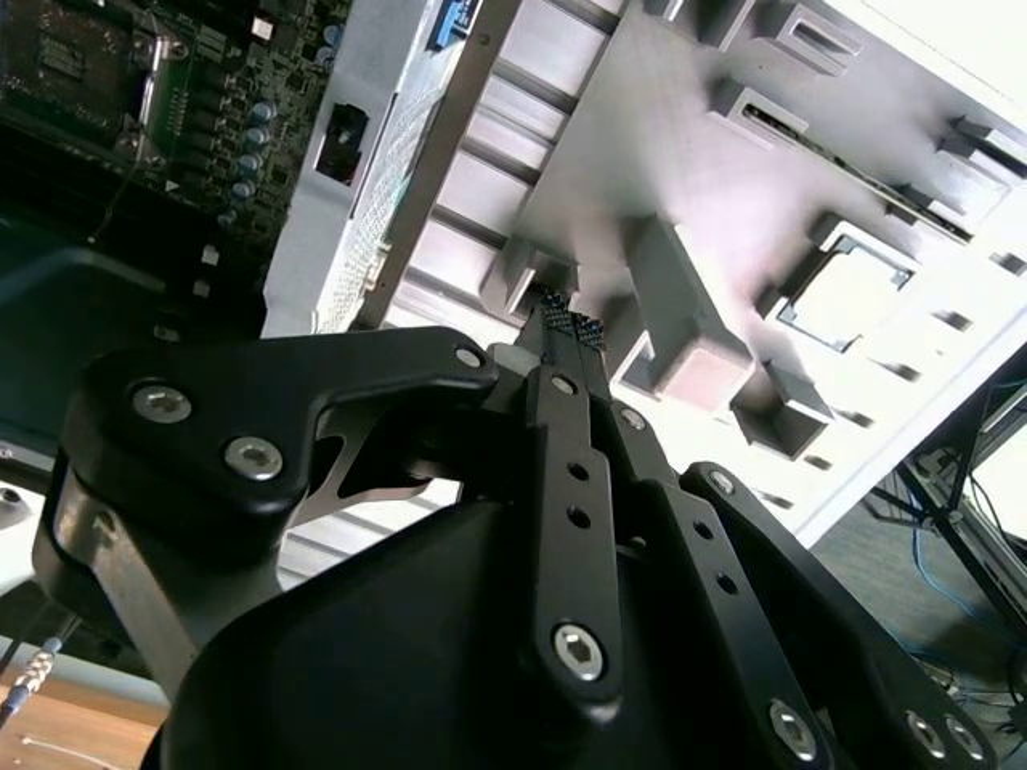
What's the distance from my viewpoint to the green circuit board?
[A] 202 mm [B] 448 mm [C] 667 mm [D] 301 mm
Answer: [D]
